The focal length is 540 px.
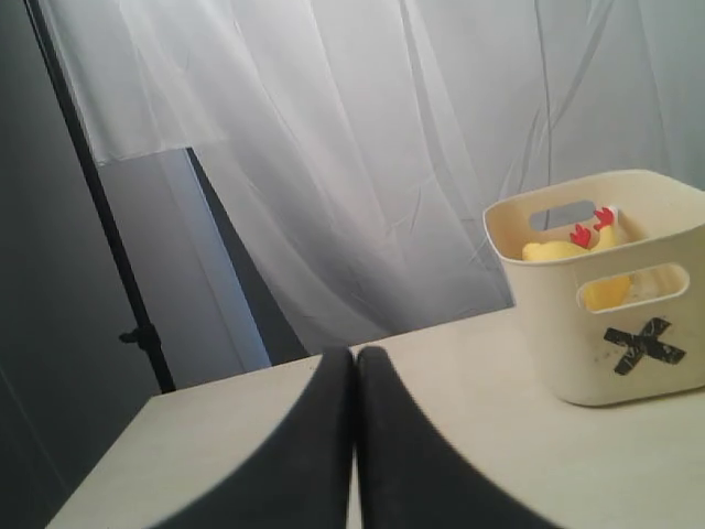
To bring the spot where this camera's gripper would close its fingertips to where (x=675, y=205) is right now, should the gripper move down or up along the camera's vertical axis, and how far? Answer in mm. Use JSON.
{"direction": "up", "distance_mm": 64}

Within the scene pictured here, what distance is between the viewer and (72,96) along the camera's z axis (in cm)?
82.5

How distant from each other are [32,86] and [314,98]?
52.6 cm

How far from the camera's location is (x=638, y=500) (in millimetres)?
364

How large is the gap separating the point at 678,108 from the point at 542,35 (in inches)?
8.25

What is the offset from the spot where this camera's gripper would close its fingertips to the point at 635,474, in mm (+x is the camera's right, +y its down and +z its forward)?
(199, 133, 266)

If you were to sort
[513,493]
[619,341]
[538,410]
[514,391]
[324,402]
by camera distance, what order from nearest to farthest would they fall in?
[324,402] → [513,493] → [619,341] → [538,410] → [514,391]

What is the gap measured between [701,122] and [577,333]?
1.581ft

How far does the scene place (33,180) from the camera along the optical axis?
1016 mm

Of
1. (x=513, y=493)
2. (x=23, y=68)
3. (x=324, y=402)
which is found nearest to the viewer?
(x=324, y=402)

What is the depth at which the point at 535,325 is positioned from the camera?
46.3cm

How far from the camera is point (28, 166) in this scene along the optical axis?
1.010 meters

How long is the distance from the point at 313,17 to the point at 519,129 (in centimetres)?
33.0

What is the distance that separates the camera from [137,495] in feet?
1.801

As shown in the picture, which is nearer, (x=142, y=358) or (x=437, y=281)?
(x=437, y=281)

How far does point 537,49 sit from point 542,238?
0.268 m

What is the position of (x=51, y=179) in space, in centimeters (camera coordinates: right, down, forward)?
(-55.5, -11.2, 101.4)

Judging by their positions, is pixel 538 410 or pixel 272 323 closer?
pixel 538 410

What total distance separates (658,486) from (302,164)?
2.048 ft

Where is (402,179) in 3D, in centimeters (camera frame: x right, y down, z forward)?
(7.8, -9.1, 81.6)

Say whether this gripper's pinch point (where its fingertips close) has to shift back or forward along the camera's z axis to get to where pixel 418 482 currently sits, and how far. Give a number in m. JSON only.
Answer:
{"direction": "back", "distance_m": 0.051}

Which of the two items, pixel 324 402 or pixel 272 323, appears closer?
pixel 324 402

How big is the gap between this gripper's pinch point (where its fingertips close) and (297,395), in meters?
0.554

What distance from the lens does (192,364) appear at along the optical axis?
44.20 inches

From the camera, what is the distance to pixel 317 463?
0.073 meters

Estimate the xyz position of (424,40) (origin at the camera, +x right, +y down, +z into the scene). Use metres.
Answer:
(0.101, -0.273, 0.747)

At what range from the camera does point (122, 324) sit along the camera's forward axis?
1.047 meters
